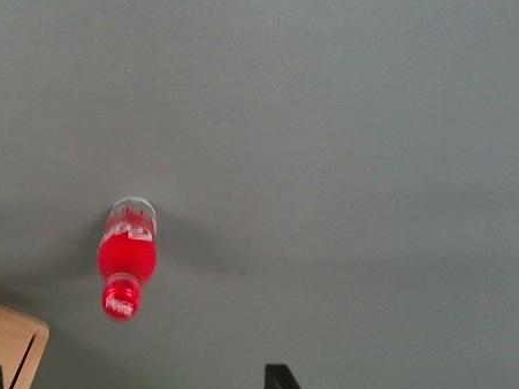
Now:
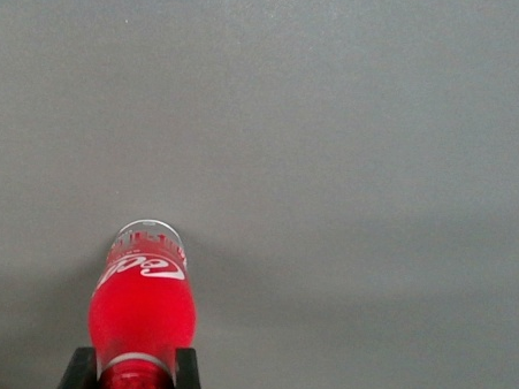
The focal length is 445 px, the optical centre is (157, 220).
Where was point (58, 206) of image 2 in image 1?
[77, 185]
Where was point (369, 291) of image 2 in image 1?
[277, 255]
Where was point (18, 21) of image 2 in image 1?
[59, 65]
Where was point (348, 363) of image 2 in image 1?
[259, 299]
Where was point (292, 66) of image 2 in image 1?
[236, 106]
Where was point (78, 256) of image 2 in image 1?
[88, 217]
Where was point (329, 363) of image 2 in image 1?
[247, 298]
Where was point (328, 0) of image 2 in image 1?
[262, 65]
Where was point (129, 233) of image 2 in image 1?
[122, 207]
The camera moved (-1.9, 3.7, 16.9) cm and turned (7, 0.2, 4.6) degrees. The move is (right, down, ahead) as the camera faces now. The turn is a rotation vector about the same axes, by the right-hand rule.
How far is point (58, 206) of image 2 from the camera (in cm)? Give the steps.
In image 1: (77, 185)
Lens distortion: small
Corrected for the turn = (77, 185) rotated by (-7, -0.2, -4.6) degrees = (75, 246)
Shift in y = 246 - 206 = 40 px
Pixels from centre = 246 - 220 = 26 px
Depth = (focal length × move down - pixels from centre × move ahead) / shift = (445 × 3.7 - 26 × 16.9) / 40 = (1646.5 - 439.4) / 40 = 1207.1 / 40 = 30.2 cm
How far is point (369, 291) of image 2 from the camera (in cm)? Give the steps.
In image 1: (277, 255)
Lens distortion: small
Corrected for the turn = (277, 255) rotated by (-7, -0.2, -4.6) degrees = (282, 300)
Shift in x = 282 - 369 = -87 px
Pixels from centre = 282 - 157 = 125 px
Depth = (focal length × move right - pixels from centre × move ahead) / shift = (445 × (-1.9) - 125 × 16.9) / (-87) = (-845.5 - 2112.5) / (-87) = -2958 / (-87) = 34.0 cm
